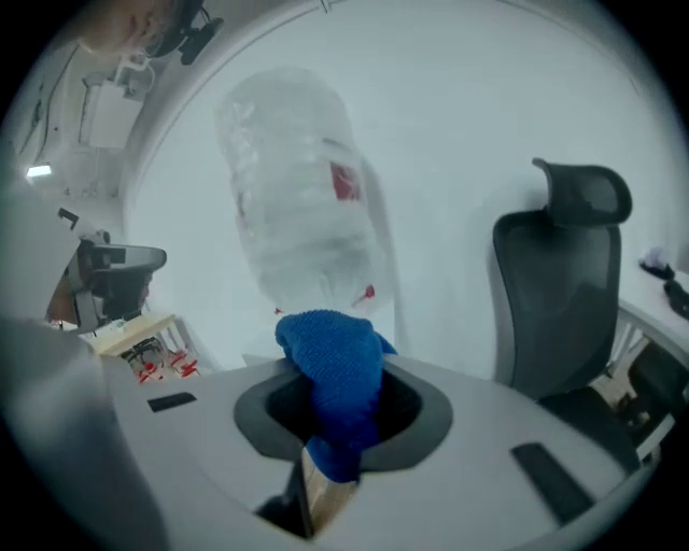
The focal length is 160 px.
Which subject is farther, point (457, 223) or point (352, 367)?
point (457, 223)

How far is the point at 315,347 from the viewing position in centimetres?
7.4

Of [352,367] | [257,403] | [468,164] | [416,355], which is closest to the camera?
[257,403]

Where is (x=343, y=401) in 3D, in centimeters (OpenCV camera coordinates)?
(0.0, 6.1, 6.5)

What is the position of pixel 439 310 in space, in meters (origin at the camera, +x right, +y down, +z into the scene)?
(0.271, 0.106, 0.417)

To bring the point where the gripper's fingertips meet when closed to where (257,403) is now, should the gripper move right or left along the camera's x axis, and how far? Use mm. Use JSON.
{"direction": "left", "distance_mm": 26}

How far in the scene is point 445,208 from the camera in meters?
0.348

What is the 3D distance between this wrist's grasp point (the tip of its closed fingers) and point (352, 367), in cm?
4.0

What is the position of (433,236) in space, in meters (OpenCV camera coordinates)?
(0.223, -0.093, 0.374)

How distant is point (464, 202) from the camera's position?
329 millimetres

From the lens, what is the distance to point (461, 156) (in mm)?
299

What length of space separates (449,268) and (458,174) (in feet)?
0.787

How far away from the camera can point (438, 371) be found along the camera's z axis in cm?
7.0

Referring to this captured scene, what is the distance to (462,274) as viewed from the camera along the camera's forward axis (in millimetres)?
376

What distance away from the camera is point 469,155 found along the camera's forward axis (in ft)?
0.955

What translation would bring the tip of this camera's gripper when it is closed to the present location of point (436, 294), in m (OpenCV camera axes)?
(0.260, 0.005, 0.304)

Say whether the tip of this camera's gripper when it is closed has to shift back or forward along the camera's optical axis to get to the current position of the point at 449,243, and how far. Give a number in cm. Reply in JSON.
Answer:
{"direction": "forward", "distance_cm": 25.9}

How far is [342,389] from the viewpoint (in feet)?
0.218

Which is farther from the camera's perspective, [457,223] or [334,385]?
[457,223]

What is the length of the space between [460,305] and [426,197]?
306 mm

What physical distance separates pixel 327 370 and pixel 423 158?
0.466 m

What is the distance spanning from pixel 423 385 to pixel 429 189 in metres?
0.422

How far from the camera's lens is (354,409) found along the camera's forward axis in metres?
0.065

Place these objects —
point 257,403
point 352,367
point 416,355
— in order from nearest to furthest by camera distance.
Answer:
point 257,403
point 352,367
point 416,355

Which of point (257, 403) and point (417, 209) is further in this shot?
point (417, 209)

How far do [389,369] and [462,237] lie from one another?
0.412 meters

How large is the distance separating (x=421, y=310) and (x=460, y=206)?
0.972 ft
